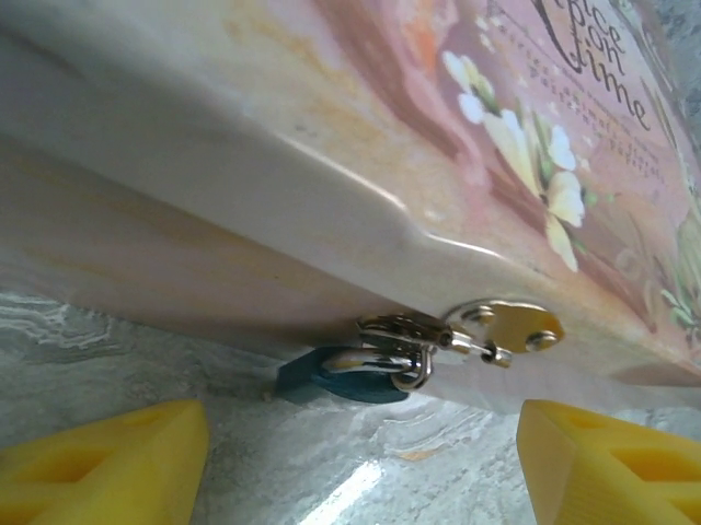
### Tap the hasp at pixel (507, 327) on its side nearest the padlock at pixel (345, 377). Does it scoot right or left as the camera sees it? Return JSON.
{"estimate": "right"}

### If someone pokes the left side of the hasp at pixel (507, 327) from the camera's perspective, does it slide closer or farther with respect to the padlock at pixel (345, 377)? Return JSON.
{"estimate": "farther"}

